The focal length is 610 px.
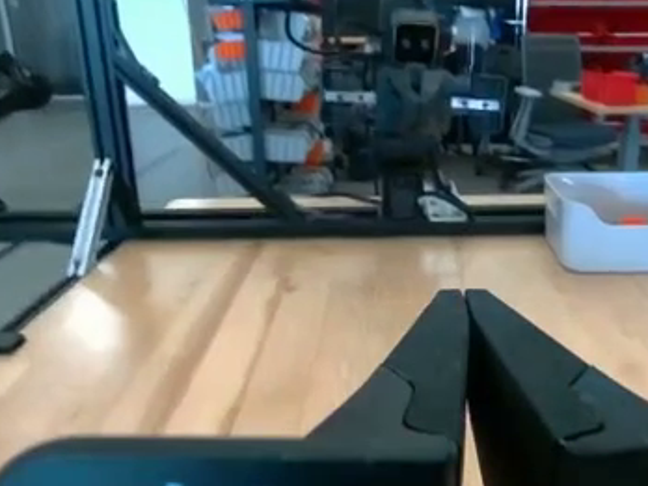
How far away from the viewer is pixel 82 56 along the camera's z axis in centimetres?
71.8

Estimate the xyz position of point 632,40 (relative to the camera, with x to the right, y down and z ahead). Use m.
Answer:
(2.016, -1.330, 3.636)

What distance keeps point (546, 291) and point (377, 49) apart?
30.6 centimetres

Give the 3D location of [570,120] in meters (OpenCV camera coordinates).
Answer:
(1.449, -0.721, 3.340)

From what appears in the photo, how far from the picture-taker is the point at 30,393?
19.18 inches

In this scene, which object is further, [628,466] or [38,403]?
[38,403]

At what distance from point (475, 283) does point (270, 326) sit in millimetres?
218

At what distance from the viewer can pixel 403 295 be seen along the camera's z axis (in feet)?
2.00

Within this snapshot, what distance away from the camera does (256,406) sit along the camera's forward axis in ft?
1.48

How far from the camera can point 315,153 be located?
3038mm

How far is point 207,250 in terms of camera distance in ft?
2.48

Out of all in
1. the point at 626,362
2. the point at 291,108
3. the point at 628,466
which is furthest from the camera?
the point at 291,108

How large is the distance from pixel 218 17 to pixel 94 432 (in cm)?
254.6

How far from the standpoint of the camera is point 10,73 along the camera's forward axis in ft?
2.79

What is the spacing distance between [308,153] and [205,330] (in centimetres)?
241.1

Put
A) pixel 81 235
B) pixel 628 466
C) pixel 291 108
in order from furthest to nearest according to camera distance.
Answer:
pixel 291 108
pixel 81 235
pixel 628 466

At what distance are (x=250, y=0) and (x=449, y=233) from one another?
83.93 inches

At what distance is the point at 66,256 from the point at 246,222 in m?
0.22

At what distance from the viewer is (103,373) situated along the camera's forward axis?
19.96 inches

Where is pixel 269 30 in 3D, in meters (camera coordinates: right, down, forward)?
(-0.240, -0.954, 2.697)

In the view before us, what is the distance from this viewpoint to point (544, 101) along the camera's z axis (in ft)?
10.83

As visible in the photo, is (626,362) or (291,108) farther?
(291,108)

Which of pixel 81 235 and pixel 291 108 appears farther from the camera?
pixel 291 108
